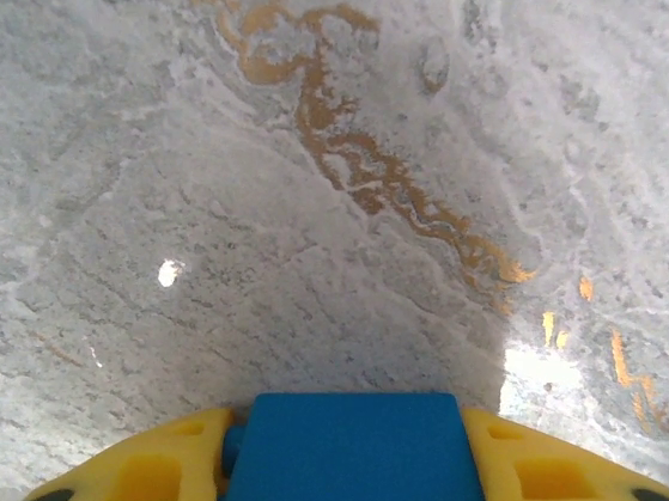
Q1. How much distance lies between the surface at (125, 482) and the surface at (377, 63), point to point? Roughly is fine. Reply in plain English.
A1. Straight-line distance, the surface at (125, 482) to the surface at (377, 63): 71 millimeters.

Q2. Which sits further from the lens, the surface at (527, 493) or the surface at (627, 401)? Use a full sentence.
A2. Comparing the surface at (527, 493) and the surface at (627, 401), the more distant object is the surface at (627, 401).

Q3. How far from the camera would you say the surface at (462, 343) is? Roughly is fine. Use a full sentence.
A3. The camera's distance to the surface at (462, 343) comes out to 87 millimeters.

